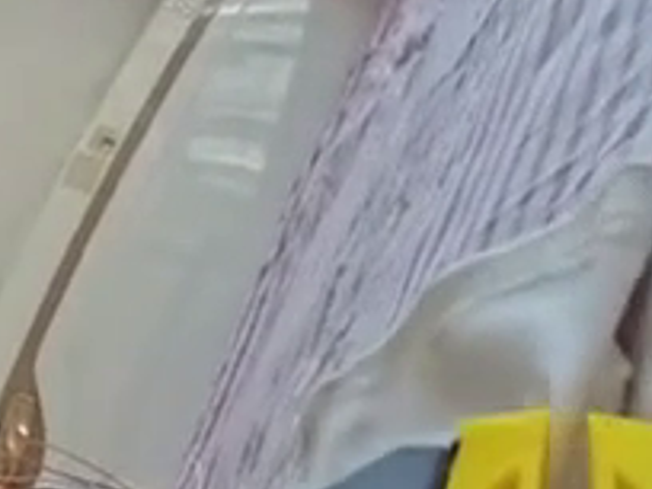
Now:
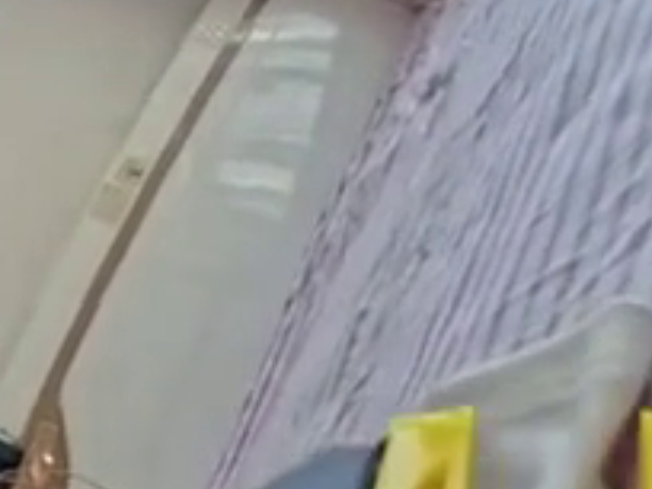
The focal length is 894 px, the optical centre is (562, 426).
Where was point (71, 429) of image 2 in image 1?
[46, 401]
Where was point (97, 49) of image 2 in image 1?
[69, 20]
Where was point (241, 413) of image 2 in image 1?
[216, 382]
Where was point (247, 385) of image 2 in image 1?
[222, 354]
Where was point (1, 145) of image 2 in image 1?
out of view
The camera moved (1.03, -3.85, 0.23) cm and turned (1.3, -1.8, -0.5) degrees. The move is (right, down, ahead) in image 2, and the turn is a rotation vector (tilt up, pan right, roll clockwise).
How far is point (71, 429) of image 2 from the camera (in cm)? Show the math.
In image 1: (46, 401)
Lens distortion: too large to triangulate
Estimated depth ≈ 219.6 cm
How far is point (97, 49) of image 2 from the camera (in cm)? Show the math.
In image 1: (69, 20)
Lens distortion: too large to triangulate
Estimated depth ≈ 243.2 cm
